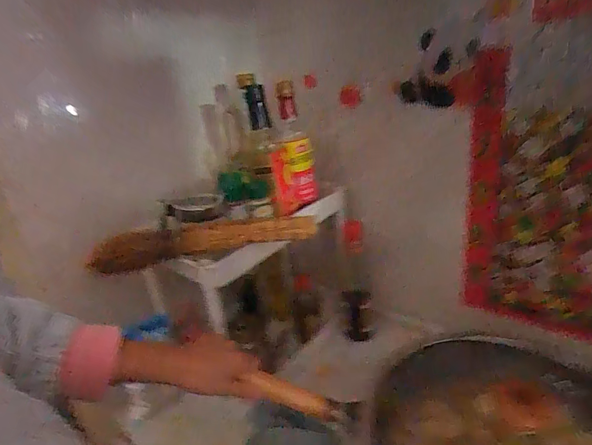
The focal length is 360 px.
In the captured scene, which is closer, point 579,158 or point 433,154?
point 579,158

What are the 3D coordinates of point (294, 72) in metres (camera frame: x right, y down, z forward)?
(-0.002, -0.206, 0.495)

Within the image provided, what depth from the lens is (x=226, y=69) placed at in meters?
0.672

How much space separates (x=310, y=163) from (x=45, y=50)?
443 millimetres

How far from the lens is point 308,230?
0.494m

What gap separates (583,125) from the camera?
1.543 ft

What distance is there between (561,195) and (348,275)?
40.7cm

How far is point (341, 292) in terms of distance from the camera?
729 millimetres

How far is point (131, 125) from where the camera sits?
68.3 centimetres

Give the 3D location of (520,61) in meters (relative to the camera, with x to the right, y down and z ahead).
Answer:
(0.291, -0.209, 0.467)

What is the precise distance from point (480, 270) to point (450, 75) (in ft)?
1.066

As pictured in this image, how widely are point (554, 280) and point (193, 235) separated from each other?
540 mm

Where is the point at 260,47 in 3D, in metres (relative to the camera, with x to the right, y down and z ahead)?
(-0.052, -0.252, 0.519)

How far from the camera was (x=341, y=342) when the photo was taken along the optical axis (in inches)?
28.67

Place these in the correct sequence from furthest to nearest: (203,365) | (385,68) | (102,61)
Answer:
(102,61), (385,68), (203,365)

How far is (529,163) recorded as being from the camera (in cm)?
51.9

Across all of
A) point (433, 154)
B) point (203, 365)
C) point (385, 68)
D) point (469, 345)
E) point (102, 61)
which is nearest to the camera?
point (203, 365)

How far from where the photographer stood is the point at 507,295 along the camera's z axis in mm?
596

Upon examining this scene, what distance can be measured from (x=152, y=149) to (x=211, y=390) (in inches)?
18.78

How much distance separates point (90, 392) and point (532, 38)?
649 millimetres

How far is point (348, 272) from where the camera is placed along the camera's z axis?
0.778 m

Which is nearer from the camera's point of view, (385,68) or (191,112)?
(385,68)
